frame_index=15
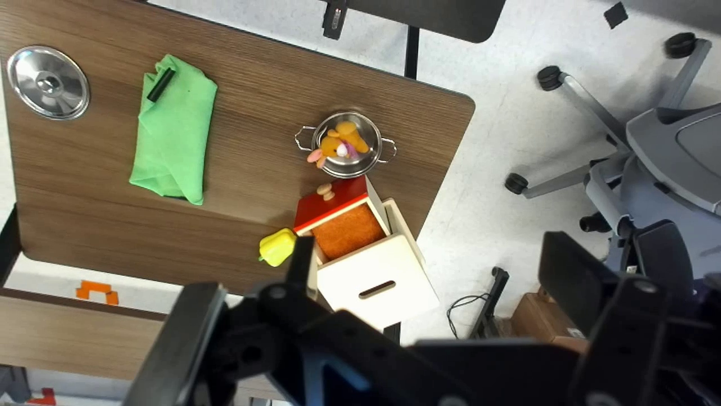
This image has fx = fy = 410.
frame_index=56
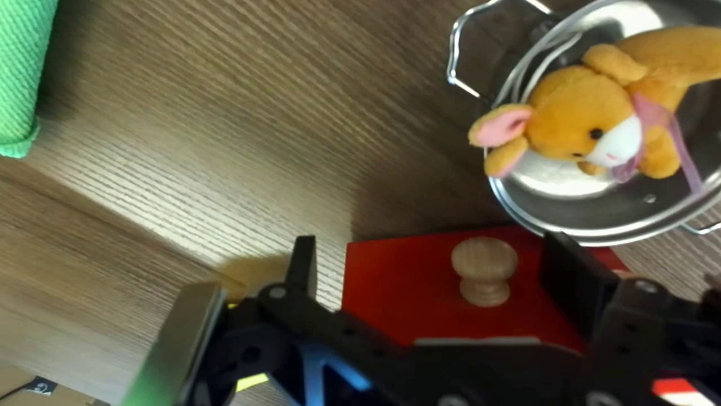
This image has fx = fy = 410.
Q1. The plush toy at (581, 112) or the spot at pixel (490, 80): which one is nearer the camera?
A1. the plush toy at (581, 112)

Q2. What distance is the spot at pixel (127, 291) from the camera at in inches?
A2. 9.4 inches

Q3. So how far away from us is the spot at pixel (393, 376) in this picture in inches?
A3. 3.0 inches

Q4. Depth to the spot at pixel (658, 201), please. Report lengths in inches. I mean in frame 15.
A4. 37.0 inches

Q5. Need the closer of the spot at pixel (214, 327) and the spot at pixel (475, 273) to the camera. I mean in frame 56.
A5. the spot at pixel (214, 327)

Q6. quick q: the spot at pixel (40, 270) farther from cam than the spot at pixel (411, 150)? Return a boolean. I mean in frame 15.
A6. true

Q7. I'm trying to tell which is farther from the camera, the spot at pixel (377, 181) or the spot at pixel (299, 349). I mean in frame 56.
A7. the spot at pixel (377, 181)

